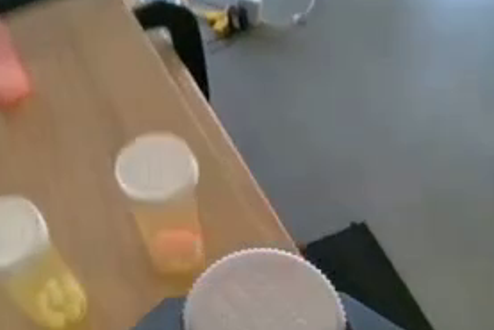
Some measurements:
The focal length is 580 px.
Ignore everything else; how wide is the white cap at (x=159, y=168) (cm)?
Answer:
It's about 2.7 centimetres across.
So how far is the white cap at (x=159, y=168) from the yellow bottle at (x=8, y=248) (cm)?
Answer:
About 5.5 centimetres.
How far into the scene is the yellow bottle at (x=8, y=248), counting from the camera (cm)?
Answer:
Estimated at 18.3 centimetres.
